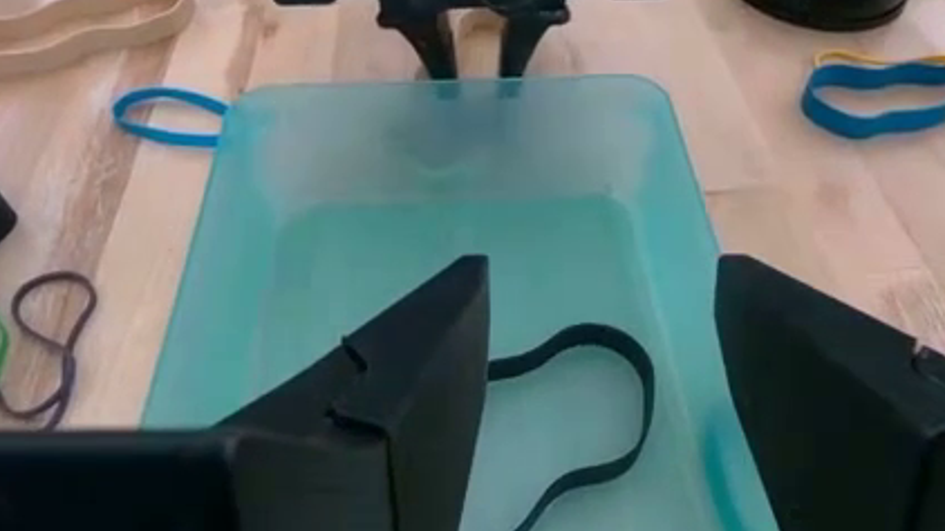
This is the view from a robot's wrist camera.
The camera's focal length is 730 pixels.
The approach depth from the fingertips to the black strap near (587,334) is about 157 millimeters.
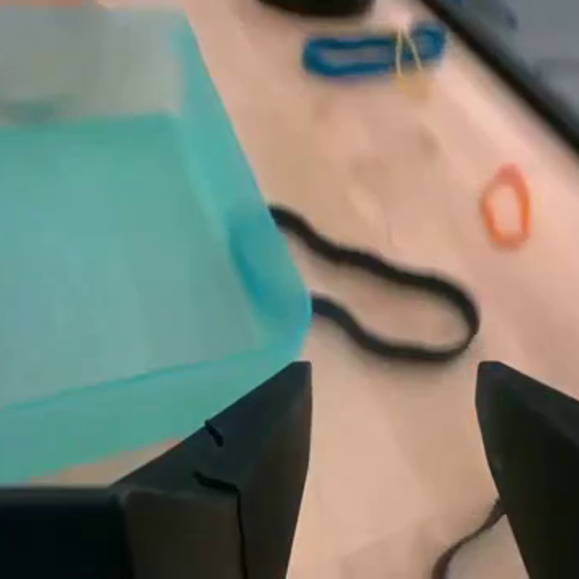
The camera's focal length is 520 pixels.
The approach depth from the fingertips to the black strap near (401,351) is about 145 millimeters.
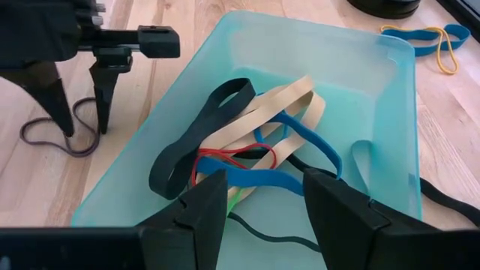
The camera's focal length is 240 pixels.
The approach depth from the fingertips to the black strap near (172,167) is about 66 millimeters.
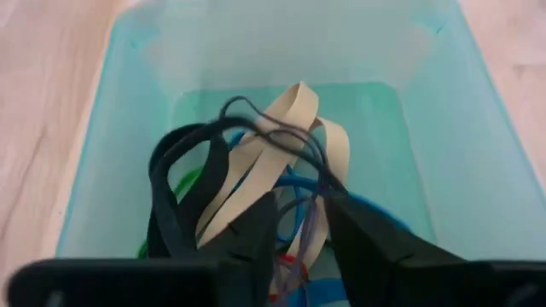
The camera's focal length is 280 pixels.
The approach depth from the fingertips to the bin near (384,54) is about 123 millimeters.
